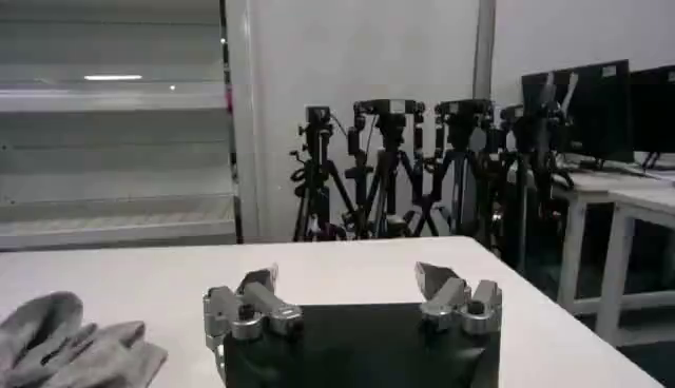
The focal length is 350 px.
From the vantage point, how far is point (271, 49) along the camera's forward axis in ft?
4.927

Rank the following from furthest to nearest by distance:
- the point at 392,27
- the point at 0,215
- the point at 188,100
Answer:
the point at 392,27 → the point at 0,215 → the point at 188,100

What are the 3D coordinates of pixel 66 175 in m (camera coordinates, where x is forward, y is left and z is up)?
(1.292, 1.027, 0.095)

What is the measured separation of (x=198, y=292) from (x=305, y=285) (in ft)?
0.485

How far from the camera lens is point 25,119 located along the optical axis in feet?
4.066

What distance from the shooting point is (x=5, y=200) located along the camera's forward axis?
1.277 meters

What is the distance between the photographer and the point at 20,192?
4.194 ft

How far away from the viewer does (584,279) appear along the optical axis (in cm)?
146.9

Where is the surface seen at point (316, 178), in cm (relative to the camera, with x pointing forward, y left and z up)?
(107.1, 7.6, 6.8)

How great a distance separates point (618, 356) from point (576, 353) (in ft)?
0.127

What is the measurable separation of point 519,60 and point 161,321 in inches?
74.35

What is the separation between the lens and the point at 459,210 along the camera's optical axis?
4.061 ft

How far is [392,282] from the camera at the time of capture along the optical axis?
50.6 cm

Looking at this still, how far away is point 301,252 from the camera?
24.61 inches

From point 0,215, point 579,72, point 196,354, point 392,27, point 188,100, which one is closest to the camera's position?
point 196,354

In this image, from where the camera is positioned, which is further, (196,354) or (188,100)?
(188,100)

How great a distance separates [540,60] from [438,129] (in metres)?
0.772

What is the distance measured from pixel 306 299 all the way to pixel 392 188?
857 mm

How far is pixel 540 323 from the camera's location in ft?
1.298

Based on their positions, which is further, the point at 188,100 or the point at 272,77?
the point at 272,77

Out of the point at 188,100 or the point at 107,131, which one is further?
the point at 107,131

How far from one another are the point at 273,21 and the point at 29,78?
3.037ft

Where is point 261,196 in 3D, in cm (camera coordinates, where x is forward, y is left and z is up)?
(157.7, 36.4, 1.9)
